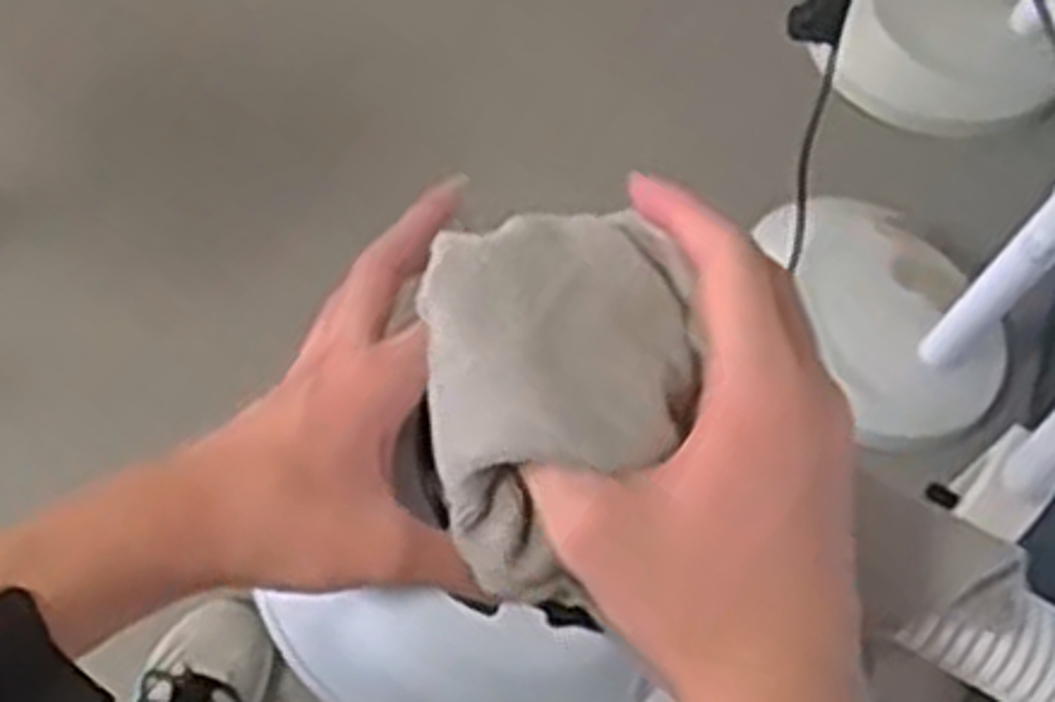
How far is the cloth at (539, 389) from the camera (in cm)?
45.6
